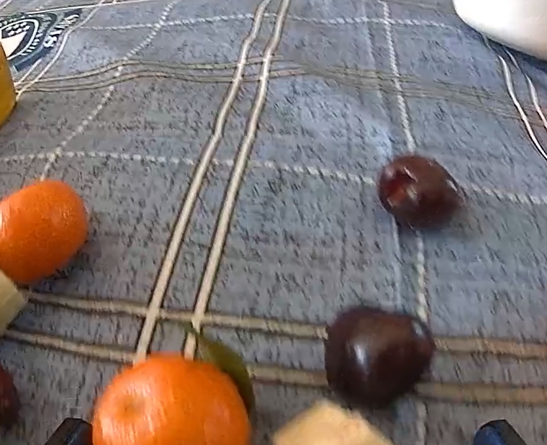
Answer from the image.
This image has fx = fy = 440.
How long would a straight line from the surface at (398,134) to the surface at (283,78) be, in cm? About 6.9 centimetres.
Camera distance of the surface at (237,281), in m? About 0.137 metres.
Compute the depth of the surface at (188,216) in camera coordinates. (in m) About 0.156 metres.
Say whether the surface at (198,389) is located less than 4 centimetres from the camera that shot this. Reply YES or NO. NO.
